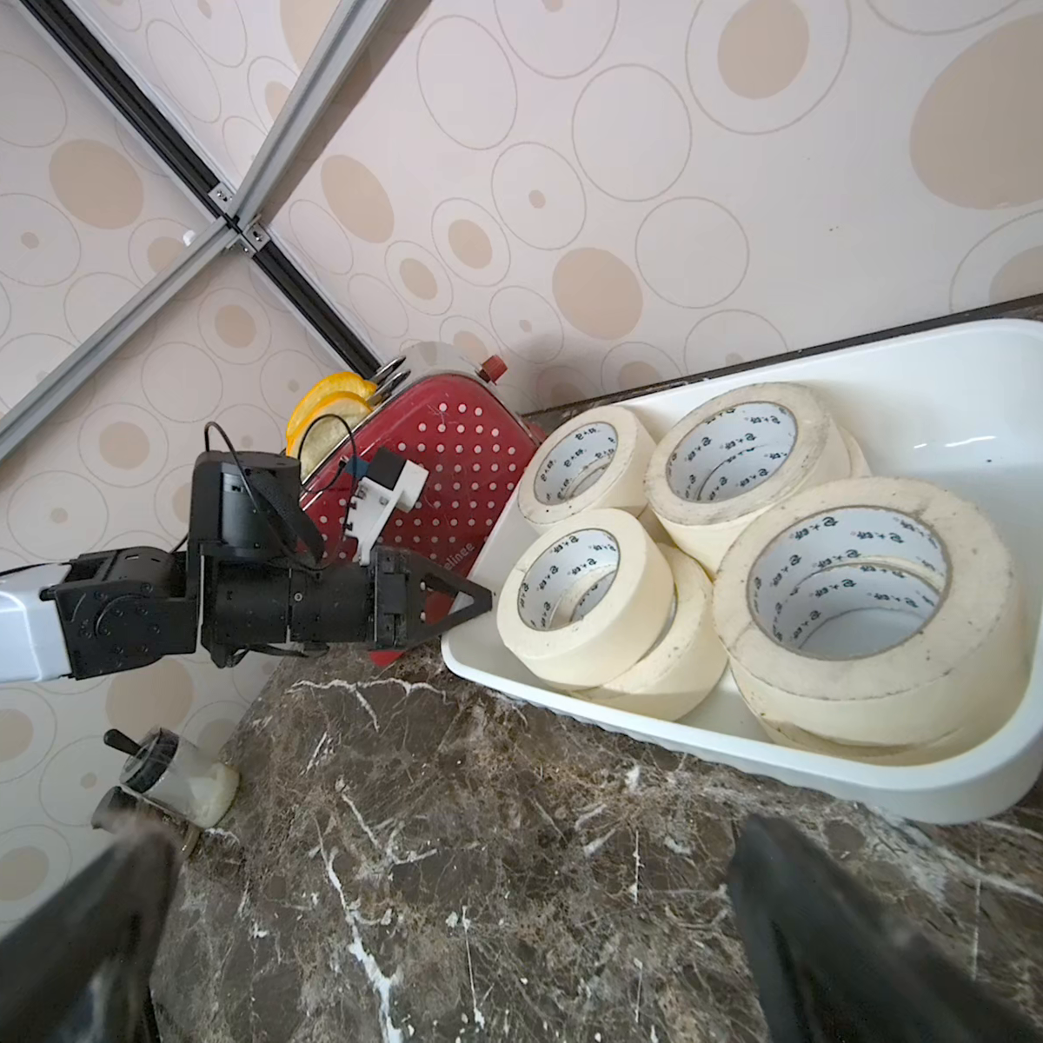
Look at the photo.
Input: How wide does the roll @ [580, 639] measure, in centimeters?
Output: 10.9
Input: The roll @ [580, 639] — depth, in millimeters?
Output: 342
